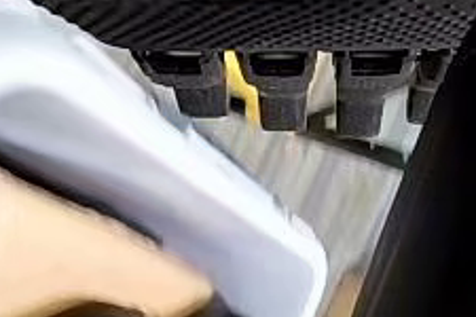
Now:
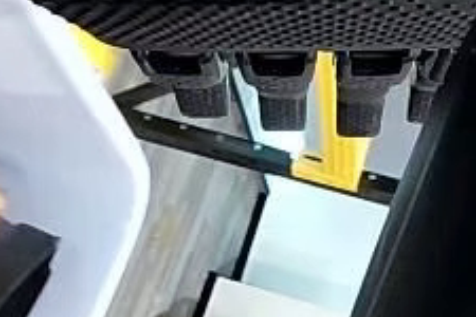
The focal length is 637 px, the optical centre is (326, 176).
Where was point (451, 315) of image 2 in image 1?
on the gripper
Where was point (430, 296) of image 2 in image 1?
on the gripper
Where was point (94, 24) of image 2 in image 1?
on the gripper
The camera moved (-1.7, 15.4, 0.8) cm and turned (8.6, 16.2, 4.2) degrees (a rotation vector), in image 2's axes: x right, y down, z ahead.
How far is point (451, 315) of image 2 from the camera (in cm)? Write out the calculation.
In image 1: it moves with the camera, so can't triangulate
Depth ~ 6.3 cm
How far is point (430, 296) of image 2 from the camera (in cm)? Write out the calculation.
In image 1: it moves with the camera, so can't triangulate
Depth ~ 6.5 cm
